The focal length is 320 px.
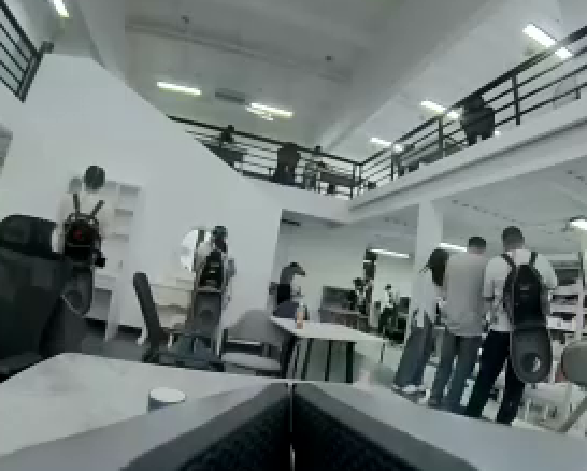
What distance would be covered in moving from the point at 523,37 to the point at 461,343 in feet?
16.398

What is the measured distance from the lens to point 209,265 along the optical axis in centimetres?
320.0

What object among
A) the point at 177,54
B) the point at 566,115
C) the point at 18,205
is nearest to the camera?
the point at 566,115

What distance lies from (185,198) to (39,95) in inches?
103.51

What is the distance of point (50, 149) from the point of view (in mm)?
3550

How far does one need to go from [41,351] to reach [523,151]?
3.831m

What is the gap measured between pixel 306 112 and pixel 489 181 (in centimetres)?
603.5

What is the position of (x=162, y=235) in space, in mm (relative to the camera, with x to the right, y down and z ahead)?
(-1599, 2, 3791)

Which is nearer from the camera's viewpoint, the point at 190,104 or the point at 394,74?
the point at 394,74

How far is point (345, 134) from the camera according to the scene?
23.910 feet

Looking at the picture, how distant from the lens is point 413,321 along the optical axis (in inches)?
143.52

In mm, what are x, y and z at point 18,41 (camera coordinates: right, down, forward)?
(-3807, -2677, 3260)

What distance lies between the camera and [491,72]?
16.554 feet

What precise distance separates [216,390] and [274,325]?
5.450ft

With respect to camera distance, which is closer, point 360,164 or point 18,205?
point 18,205

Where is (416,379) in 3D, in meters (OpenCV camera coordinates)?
(1.427, 1.684, 3.481)

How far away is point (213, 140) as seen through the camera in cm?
586.0

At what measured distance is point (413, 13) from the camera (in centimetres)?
467.2

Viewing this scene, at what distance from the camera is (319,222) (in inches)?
244.91

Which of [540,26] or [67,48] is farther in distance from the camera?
[67,48]

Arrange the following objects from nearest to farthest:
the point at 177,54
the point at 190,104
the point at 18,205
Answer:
the point at 18,205, the point at 177,54, the point at 190,104

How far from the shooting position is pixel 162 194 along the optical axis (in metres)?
3.847

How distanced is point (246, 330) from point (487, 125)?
11.830 ft
